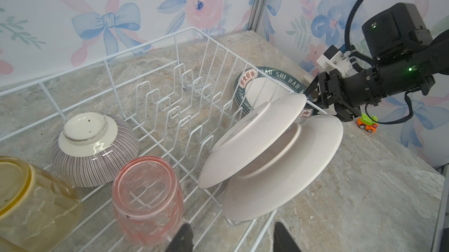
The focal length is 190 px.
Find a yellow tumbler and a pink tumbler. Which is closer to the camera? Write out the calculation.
Yellow tumbler: pixel (8, 202), depth ≈ 16.9 cm
Pink tumbler: pixel (146, 199), depth ≈ 19.5 cm
Depths: 16.9 < 19.5
Closer: yellow tumbler
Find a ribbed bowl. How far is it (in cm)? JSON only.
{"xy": [94, 148], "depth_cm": 25.3}
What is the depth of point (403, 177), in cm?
44.3
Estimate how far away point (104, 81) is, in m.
0.425
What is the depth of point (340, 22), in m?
0.564
